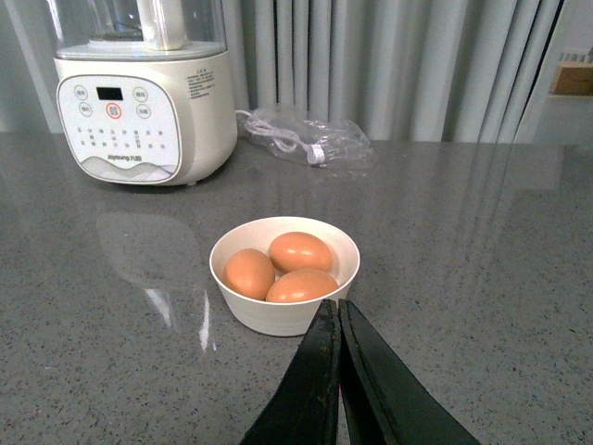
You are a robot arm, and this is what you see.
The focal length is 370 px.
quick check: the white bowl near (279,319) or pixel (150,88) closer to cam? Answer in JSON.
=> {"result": "white bowl near (279,319)"}
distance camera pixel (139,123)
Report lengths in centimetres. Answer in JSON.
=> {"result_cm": 43.4}
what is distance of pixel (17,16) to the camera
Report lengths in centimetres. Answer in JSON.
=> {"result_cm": 62.0}
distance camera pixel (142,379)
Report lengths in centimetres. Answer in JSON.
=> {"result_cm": 24.9}
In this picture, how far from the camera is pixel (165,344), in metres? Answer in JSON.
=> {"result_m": 0.275}
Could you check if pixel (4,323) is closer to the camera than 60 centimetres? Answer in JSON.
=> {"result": true}
